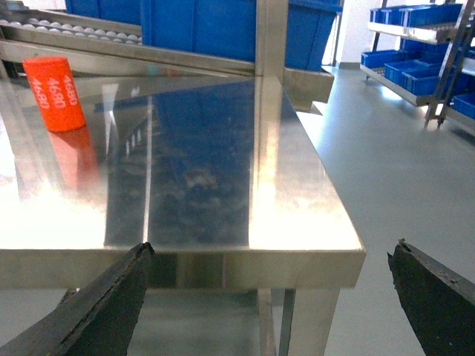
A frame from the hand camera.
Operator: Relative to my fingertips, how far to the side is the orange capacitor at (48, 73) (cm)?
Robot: Left 23.7 centimeters.
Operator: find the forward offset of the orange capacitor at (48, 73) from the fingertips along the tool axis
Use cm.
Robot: About 28.0 centimeters.
